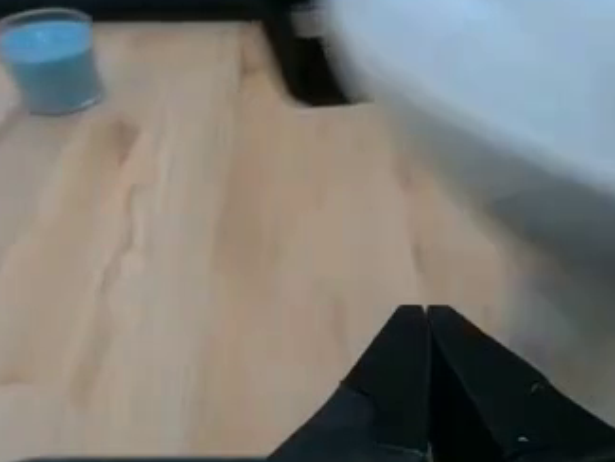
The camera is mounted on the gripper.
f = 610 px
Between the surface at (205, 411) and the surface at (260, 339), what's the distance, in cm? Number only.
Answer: 4
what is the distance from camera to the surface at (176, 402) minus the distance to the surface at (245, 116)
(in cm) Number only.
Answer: -14
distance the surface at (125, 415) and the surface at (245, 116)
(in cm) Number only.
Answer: 20
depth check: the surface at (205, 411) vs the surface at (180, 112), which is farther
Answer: surface at (180, 112)
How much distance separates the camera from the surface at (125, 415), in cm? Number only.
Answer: 22
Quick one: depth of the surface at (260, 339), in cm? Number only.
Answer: 24
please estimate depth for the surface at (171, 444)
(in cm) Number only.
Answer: 21
